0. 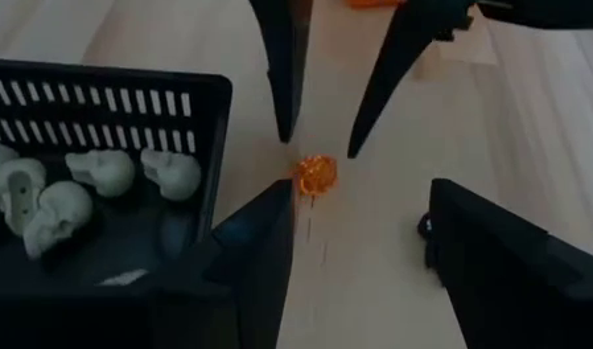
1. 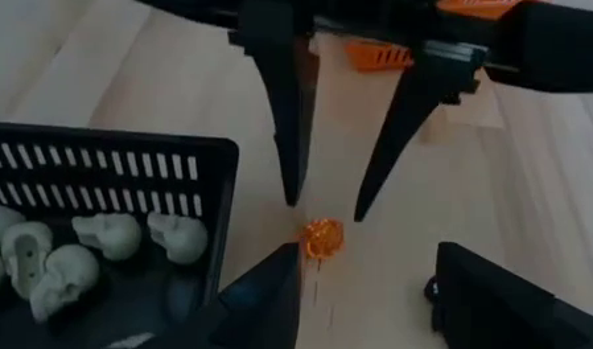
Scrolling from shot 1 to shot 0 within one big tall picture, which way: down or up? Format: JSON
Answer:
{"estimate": "down"}
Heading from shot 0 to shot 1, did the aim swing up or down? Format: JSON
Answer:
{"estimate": "up"}
